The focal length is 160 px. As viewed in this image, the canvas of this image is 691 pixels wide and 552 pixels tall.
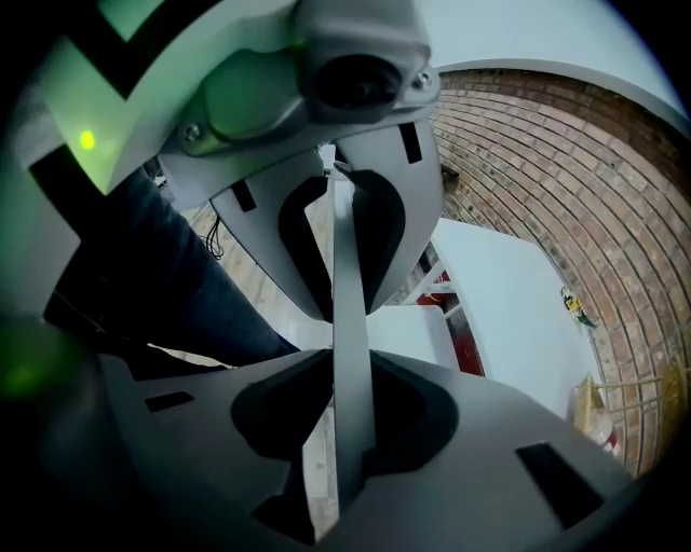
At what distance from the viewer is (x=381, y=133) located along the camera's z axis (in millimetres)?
63

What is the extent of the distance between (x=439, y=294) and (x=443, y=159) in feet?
3.13

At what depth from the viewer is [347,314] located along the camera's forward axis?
0.248 ft

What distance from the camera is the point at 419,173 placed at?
0.07 meters

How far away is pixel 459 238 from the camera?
0.31 metres

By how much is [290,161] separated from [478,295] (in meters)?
0.30

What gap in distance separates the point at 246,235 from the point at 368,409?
0.10 meters

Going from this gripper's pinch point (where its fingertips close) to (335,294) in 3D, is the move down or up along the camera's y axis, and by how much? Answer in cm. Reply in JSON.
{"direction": "up", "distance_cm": 4.2}

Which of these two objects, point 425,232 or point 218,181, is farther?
point 425,232

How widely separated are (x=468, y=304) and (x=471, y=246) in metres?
0.16

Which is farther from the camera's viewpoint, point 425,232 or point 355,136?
point 425,232

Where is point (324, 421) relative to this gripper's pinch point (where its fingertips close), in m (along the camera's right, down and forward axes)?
(-0.112, 0.716, 0.570)

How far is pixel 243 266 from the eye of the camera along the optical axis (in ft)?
3.35

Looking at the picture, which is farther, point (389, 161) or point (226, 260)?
point (226, 260)

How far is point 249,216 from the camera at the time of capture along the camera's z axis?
7.7 centimetres

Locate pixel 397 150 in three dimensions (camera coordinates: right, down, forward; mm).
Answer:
(25, -60, 68)

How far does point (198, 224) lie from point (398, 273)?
1787 millimetres

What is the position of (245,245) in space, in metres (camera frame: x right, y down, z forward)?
(-0.060, -0.016, 0.087)

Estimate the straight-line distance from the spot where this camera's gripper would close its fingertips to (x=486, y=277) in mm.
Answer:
308

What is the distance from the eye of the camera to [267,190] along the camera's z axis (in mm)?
71

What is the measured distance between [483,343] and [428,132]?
0.25 meters

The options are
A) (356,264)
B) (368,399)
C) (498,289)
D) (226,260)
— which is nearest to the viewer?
(368,399)

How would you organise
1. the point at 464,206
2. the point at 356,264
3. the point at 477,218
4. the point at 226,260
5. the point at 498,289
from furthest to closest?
the point at 226,260 → the point at 464,206 → the point at 477,218 → the point at 498,289 → the point at 356,264

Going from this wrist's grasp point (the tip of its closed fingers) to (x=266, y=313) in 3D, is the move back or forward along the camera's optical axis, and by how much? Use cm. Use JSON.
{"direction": "forward", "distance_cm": 76.7}

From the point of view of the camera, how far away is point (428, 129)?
2.48 inches

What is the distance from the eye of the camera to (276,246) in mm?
91

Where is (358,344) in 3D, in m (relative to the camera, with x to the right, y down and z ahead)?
(0.005, 0.030, 0.066)
